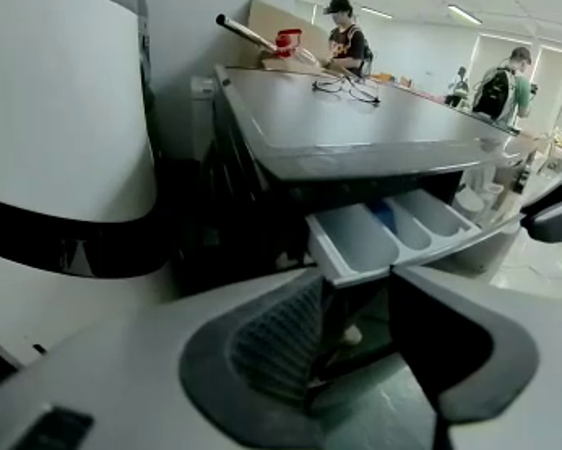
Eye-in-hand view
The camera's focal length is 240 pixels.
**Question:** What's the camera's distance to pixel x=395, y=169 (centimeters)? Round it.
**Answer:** Its depth is about 19 cm.

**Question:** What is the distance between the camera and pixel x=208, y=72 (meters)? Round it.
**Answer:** Looks like 1.28 m.

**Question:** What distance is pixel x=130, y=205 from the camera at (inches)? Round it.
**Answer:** 13 in from the camera.

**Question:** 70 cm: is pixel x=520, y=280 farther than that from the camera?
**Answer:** Yes.

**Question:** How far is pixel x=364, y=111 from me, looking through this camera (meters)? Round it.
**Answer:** About 0.34 m from the camera.

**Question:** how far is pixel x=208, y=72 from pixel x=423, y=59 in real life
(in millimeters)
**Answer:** My estimate is 5129 mm.

